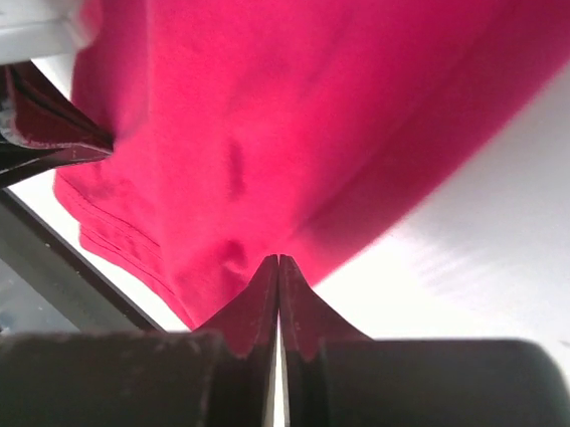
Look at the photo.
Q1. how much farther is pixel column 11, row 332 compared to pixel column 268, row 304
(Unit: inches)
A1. The extra depth of pixel column 11, row 332 over pixel column 268, row 304 is 23.0 inches.

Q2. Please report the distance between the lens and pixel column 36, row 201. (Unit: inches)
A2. From the lens, pixel column 36, row 201 is about 12.2 inches away.

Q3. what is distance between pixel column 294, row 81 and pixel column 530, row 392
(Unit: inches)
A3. Taking depth into account, pixel column 294, row 81 and pixel column 530, row 392 are 4.9 inches apart.

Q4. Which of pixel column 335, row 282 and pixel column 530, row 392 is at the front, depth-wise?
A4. Checking pixel column 335, row 282 against pixel column 530, row 392, the one with less depth is pixel column 530, row 392.

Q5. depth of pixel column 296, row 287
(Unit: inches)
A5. The camera's distance to pixel column 296, row 287 comes out to 4.3 inches.

